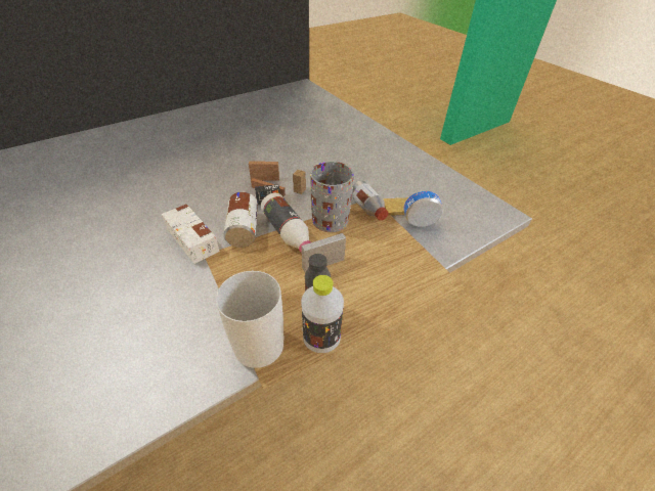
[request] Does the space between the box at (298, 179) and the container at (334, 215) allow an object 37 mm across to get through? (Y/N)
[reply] Y.
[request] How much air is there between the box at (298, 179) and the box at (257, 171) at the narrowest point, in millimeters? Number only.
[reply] 59
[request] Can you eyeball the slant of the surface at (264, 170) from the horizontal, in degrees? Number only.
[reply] 90
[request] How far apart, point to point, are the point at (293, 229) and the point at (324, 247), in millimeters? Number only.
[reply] 87
